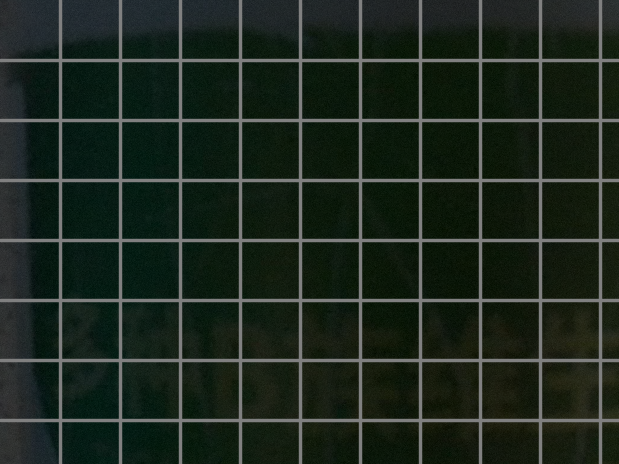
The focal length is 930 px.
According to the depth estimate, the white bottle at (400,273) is 2 inches from the camera.
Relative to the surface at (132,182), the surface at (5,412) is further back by 7 inches.
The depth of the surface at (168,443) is 2 inches.
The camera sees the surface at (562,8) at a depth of 2 inches.
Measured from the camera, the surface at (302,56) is 2 inches away.
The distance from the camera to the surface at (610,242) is 2 inches.
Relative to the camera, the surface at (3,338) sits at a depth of 8 inches.
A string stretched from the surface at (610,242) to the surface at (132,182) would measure 1 inch.
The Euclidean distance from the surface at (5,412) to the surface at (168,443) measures 7 inches.
